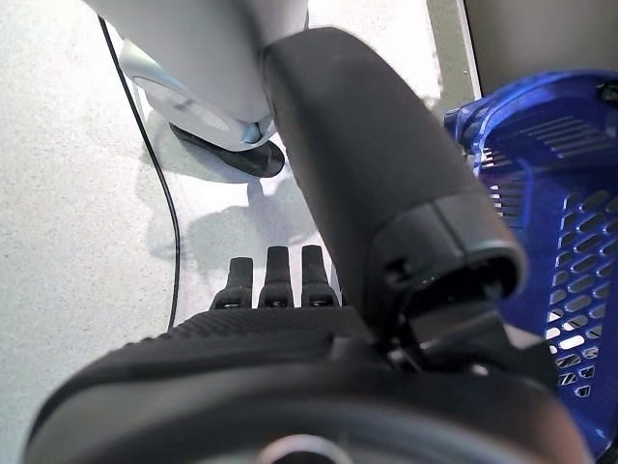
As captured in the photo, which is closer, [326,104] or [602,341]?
[326,104]

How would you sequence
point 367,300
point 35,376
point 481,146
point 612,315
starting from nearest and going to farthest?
point 367,300 → point 481,146 → point 612,315 → point 35,376

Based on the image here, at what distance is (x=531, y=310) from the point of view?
1.457 ft

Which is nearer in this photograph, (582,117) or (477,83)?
(582,117)

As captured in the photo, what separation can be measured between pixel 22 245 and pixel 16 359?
0.194 meters

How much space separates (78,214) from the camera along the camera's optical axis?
490mm

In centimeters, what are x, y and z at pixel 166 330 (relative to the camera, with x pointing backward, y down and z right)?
(-52.7, 18.5, -24.7)

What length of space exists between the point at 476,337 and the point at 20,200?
0.646 m

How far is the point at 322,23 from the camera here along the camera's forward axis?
52.3 cm

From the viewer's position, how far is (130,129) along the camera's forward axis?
492 millimetres

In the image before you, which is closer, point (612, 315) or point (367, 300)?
point (367, 300)

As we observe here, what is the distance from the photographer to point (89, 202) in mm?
491

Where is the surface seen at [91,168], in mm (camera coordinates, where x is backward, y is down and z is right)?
(-487, -96, -353)

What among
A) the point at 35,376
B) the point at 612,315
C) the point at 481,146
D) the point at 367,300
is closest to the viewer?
the point at 367,300

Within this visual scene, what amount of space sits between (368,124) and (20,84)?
0.619 m

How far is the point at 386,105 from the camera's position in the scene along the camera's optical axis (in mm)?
73

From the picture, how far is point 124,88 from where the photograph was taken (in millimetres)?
482

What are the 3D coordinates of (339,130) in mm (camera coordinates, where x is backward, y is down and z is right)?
(-73, -24, 9)

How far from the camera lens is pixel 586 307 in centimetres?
38.3

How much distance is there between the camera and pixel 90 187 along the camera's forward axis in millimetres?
489

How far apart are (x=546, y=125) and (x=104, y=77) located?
2.072ft

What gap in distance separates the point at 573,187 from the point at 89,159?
72.4cm

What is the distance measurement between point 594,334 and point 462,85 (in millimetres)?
477
